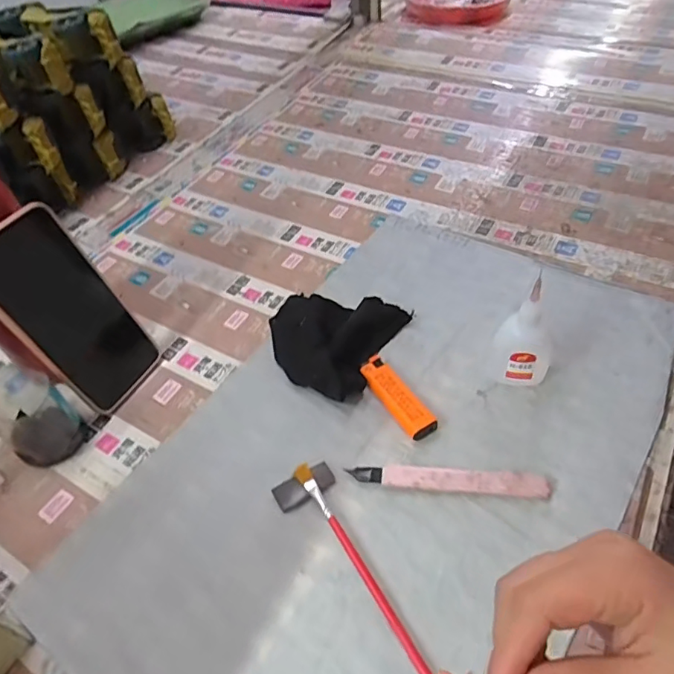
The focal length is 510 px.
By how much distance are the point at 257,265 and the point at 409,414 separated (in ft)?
0.81

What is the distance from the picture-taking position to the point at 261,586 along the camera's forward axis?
325 mm

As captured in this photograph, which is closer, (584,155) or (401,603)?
(401,603)

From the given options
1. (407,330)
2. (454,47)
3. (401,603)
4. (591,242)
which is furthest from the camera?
(454,47)

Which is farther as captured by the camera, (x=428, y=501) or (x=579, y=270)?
(x=579, y=270)

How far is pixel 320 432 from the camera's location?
0.40 m

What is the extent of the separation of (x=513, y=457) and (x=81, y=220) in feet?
1.84

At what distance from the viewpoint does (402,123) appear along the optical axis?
70.4 centimetres

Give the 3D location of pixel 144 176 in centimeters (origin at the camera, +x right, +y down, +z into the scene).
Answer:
(-25.7, -21.4, 68.1)

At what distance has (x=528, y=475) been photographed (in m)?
0.35

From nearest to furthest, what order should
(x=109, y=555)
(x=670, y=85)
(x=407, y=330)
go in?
1. (x=109, y=555)
2. (x=407, y=330)
3. (x=670, y=85)

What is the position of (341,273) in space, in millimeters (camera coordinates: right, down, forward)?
(5, -65, 518)

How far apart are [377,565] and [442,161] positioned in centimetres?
48.6

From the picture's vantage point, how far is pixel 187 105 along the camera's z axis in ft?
2.64

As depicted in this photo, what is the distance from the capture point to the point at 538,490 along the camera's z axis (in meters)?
0.34

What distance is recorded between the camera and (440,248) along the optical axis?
0.53 m

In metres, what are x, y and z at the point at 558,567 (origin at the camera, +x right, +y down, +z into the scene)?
(0.086, 0.089, 0.198)

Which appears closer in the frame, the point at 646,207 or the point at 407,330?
the point at 407,330

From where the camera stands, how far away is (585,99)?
0.68 m

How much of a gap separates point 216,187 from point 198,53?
1.444 ft

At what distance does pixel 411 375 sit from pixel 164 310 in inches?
10.08

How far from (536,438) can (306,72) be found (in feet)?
2.32

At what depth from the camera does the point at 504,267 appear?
1.641 ft
